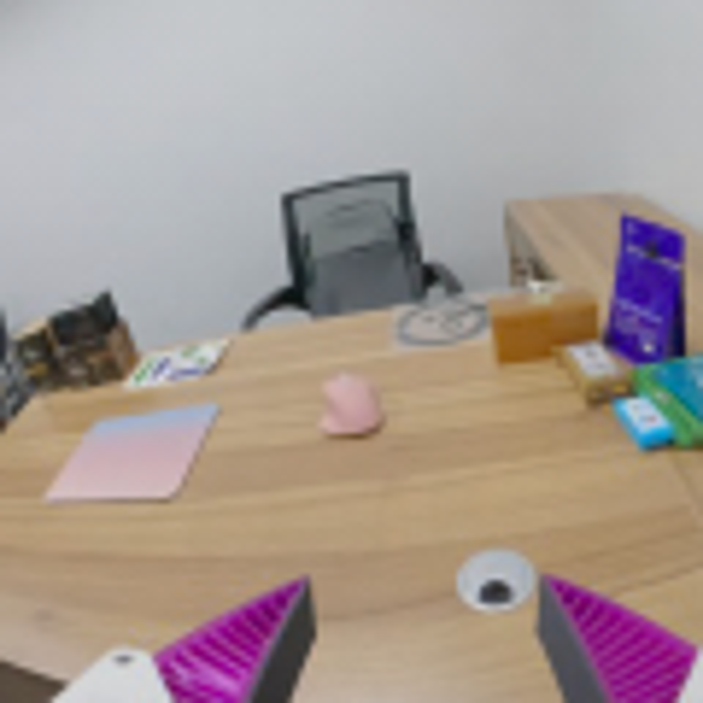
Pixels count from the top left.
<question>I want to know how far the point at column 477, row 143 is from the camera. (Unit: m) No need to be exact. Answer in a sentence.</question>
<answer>Its depth is about 1.82 meters.</answer>
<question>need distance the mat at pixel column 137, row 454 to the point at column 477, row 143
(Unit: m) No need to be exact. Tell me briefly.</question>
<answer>About 1.67 meters, straight-line.</answer>
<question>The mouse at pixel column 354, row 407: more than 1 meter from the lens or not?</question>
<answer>No.</answer>
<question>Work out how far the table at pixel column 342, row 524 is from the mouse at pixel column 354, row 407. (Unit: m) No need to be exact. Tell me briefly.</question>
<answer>Just about 0.18 meters.</answer>
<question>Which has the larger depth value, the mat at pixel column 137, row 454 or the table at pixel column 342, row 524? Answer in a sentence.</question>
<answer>The mat lies farther out.</answer>
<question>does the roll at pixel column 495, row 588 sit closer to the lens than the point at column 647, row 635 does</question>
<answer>No.</answer>
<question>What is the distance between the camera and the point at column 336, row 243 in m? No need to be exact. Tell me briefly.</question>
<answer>1.52 meters, roughly.</answer>
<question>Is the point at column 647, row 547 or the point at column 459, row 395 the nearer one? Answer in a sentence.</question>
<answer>That's the point at column 647, row 547.</answer>
